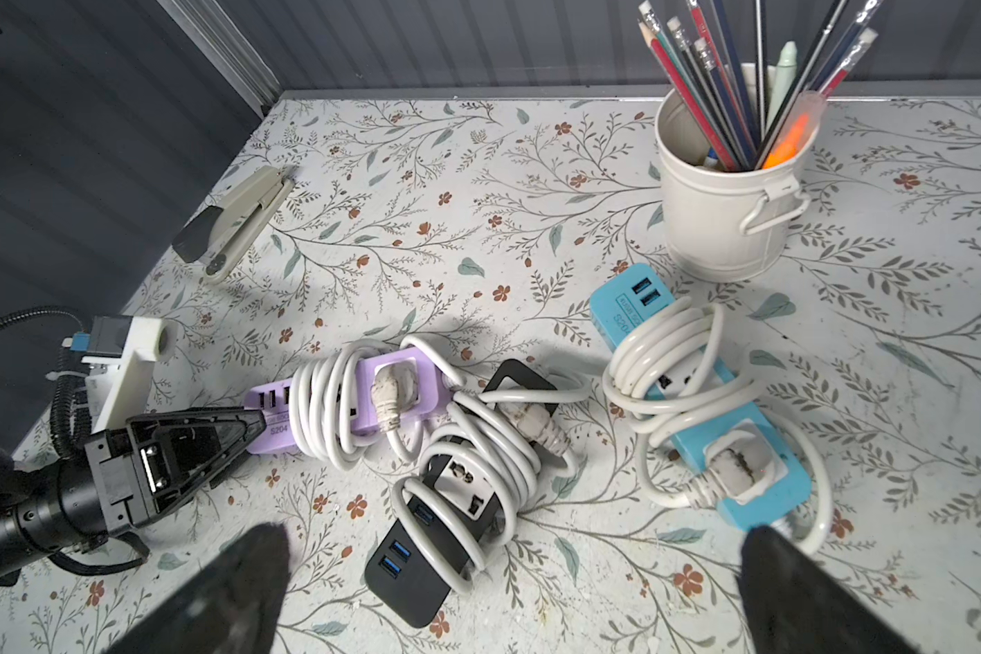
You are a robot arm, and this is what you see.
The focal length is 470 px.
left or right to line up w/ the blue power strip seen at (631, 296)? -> Right.
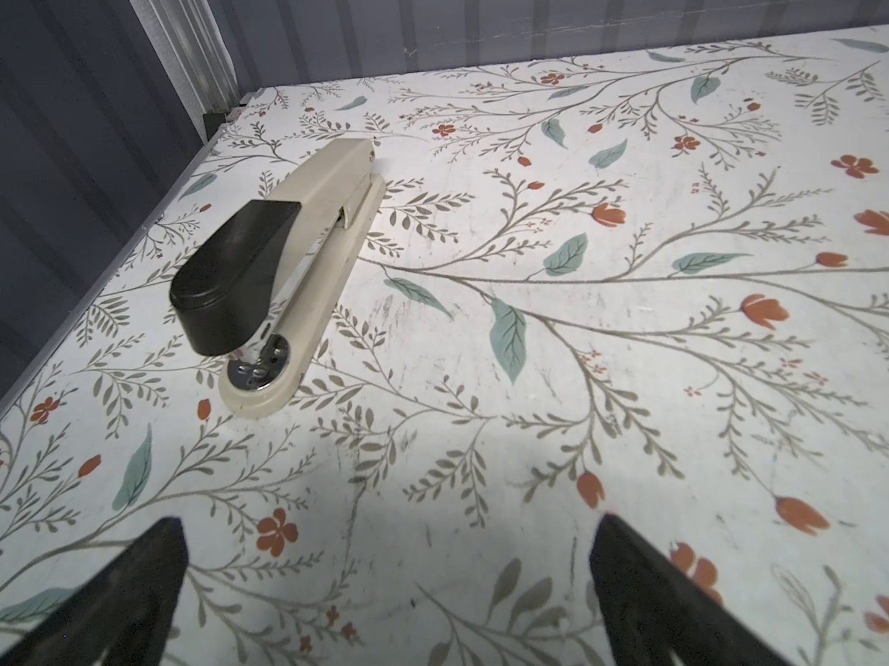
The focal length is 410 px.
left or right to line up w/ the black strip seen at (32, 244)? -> Left.
